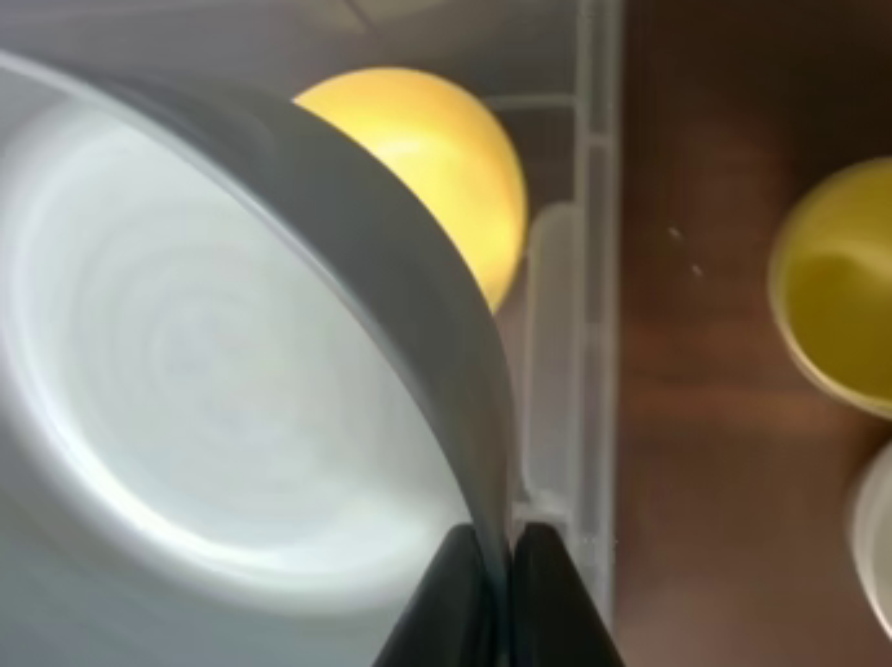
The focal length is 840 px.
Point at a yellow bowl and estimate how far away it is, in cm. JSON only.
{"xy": [407, 112], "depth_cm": 29.9}
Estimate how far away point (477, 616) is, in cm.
7.2
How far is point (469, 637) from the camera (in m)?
0.067
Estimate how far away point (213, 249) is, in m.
0.121
